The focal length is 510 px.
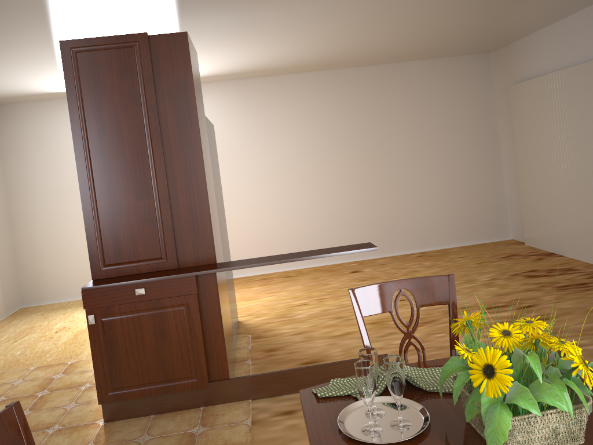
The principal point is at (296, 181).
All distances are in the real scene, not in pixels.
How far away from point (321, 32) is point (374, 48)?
1.14 metres

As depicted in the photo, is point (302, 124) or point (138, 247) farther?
point (302, 124)

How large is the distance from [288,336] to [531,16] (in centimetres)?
371

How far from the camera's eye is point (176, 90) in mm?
3033

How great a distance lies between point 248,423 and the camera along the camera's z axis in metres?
2.71

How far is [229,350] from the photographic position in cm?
318

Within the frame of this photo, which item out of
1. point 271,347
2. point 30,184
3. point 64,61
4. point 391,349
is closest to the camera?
point 64,61

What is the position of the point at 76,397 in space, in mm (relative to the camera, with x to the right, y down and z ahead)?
(-1431, 1400, 3325)

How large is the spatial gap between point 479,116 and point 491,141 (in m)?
0.36

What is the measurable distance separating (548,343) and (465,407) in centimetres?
24

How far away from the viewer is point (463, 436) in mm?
1038

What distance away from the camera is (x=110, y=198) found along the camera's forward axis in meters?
2.99

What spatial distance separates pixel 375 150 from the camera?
21.5 feet

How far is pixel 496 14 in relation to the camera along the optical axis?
460 centimetres

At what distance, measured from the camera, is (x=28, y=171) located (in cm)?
618

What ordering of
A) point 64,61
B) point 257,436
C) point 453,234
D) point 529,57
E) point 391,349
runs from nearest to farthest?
1. point 257,436
2. point 64,61
3. point 391,349
4. point 529,57
5. point 453,234

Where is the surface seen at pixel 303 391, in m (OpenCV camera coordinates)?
(0.02, 0.54, 1.33)

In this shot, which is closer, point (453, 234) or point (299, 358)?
point (299, 358)

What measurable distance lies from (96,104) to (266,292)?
3.12 m

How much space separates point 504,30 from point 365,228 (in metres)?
2.81

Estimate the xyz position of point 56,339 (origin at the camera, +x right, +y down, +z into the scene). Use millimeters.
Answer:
(-2205, 1448, 4702)

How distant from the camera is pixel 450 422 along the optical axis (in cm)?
110

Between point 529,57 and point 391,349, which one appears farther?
point 529,57
